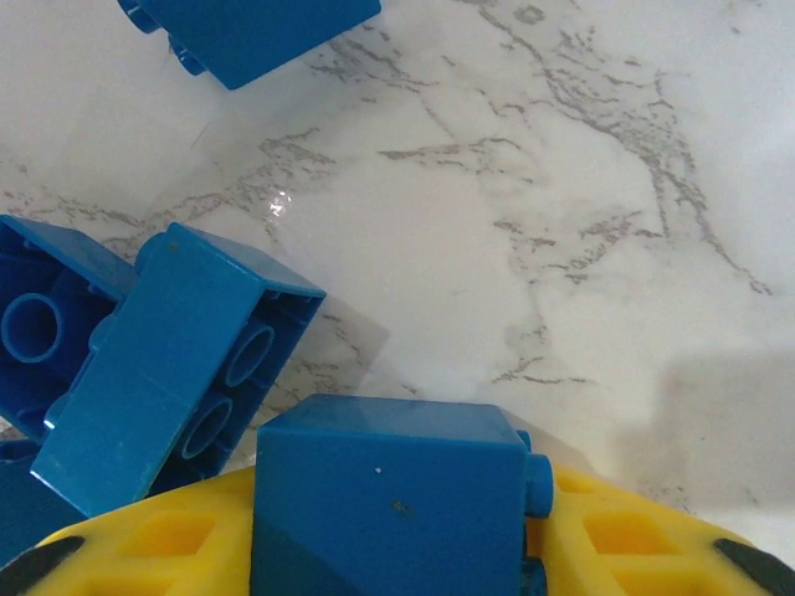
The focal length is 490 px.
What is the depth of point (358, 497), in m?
0.070
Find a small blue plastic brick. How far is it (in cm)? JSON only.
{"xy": [183, 366], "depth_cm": 7.6}
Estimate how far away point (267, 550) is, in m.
0.071
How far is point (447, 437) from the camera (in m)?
0.070
